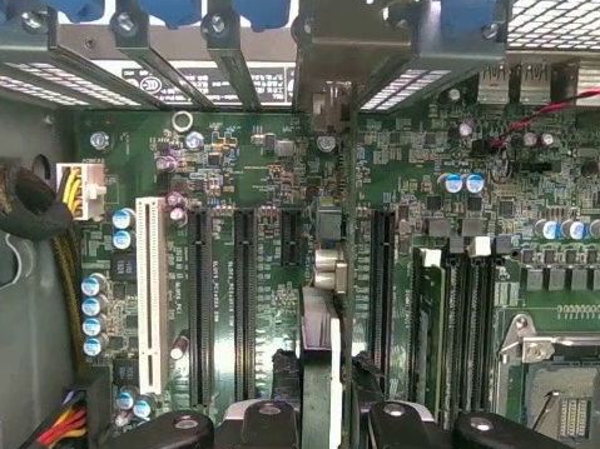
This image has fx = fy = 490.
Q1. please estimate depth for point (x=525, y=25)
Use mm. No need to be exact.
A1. 150 mm

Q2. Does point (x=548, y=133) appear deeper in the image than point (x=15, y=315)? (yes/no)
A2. yes

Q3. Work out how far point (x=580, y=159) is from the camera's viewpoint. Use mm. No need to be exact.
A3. 223 mm

